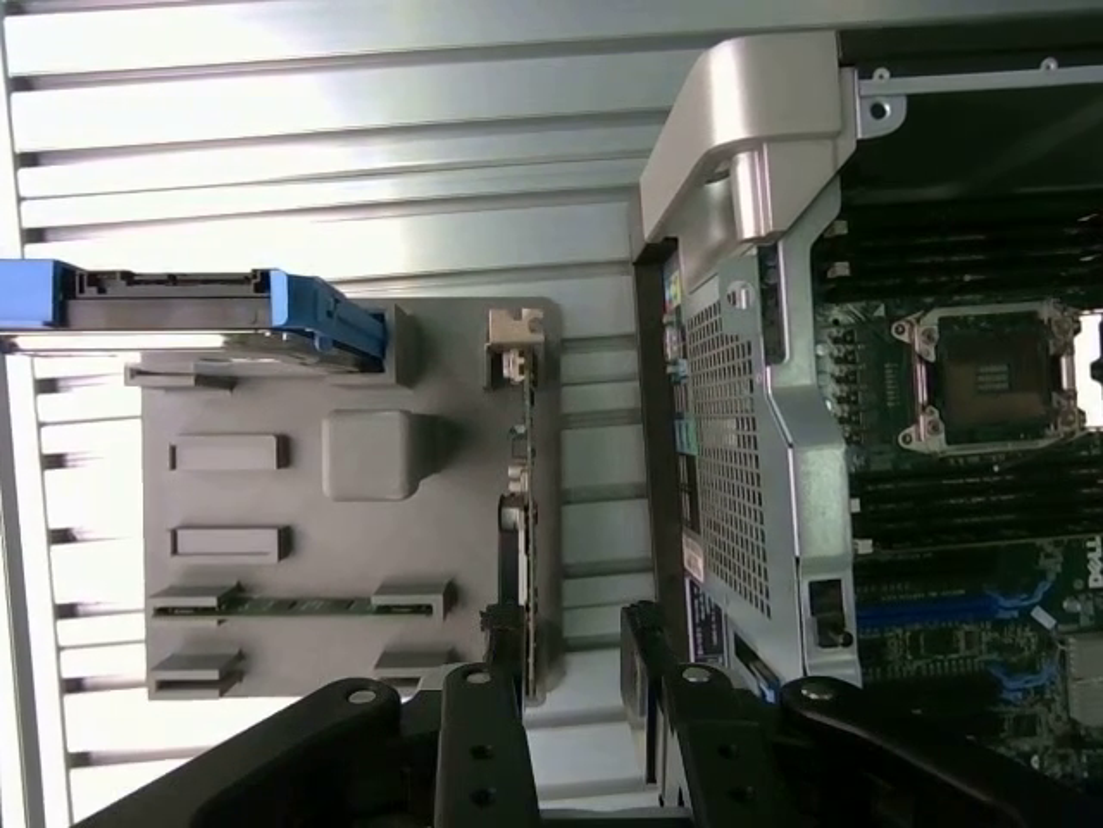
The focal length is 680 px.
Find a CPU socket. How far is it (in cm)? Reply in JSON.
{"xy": [993, 370], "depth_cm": 34.4}
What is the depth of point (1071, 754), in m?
0.35
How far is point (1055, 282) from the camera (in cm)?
34.4
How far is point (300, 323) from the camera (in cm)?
20.2
